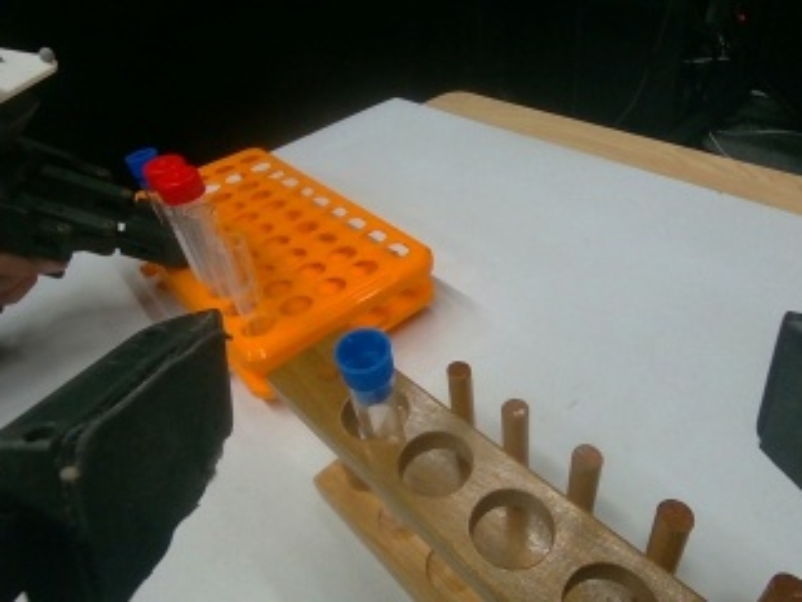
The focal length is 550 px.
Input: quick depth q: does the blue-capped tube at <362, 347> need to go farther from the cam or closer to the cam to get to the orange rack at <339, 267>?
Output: farther
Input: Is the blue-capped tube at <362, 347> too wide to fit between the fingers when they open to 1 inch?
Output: No.
